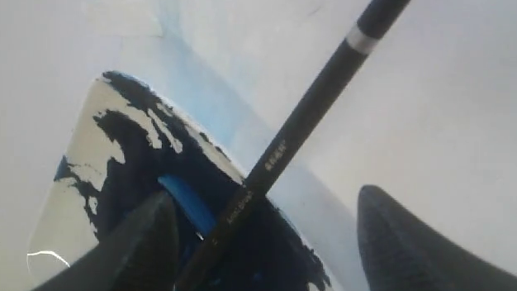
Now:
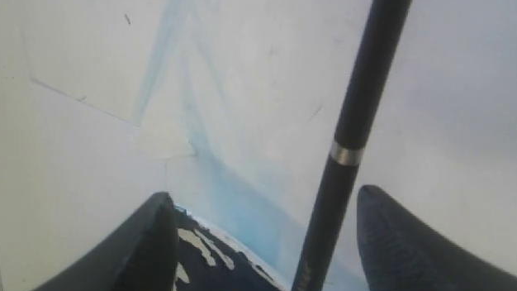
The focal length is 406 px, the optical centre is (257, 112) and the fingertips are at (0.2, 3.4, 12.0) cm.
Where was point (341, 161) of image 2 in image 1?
[354, 47]
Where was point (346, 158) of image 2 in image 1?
[360, 44]
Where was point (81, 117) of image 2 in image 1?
out of view
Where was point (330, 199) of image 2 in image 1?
[330, 84]
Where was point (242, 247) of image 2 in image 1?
[204, 129]
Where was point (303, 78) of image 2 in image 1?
out of view
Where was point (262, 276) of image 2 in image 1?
[212, 161]
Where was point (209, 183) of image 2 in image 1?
[171, 68]
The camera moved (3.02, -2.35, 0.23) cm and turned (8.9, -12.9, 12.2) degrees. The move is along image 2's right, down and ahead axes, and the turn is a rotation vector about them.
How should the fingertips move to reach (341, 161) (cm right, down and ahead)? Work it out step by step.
In image 1: (354, 47)
Lens distortion: small
Corrected for the turn = (354, 47) rotated by (-8.9, 12.9, -12.2) degrees = (444, 77)
Parallax in x = 444 − 341 = 103 px
Pixels from centre = 444 − 257 = 187 px
Depth = (focal length × move right − pixels from centre × move ahead) ÷ parallax = (406 × 3.02 − 187 × 0.23) ÷ 103 = (1226.12 − 43.01) ÷ 103 = 1183.11 ÷ 103 = 11.5 cm
Right of the camera = (x − centre x) × depth ÷ focal length = (341 − 257) × 11.5 ÷ 406 = 2.4 cm
Down from the camera = (y − centre y) × depth ÷ focal length = (161 − 112) × 11.5 ÷ 406 = 1.4 cm
Offset = (right, down, depth) − fingertips = (2.4, 1.4, 11.5) − (0.2, 3.4, 12.0) = (2.2, -2.0, -0.5) cm
Would the fingertips close on that exact spot? no
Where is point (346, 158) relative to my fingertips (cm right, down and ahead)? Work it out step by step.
In image 1: (360, 44)
Lens distortion: small
Corrected for the turn = (360, 44) rotated by (-8.9, 12.9, -12.2) degrees = (450, 73)
Parallax in x = 450 − 346 = 104 px
Pixels from centre = 450 − 257 = 193 px
Depth = (focal length × move right − pixels from centre × move ahead) ÷ parallax = (406 × 3.02 − 193 × 0.23) ÷ 104 = (1226.12 − 44.39) ÷ 104 = 1181.73 ÷ 104 = 11.4 cm
Right of the camera = (x − centre x) × depth ÷ focal length = (346 − 257) × 11.4 ÷ 406 = 2.5 cm
Down from the camera = (y − centre y) × depth ÷ focal length = (158 − 112) × 11.4 ÷ 406 = 1.3 cm
Offset = (right, down, depth) − fingertips = (2.5, 1.3, 11.4) − (0.2, 3.4, 12.0) = (2.3, -2.1, -0.6) cm
Would the fingertips close on that exact spot? no
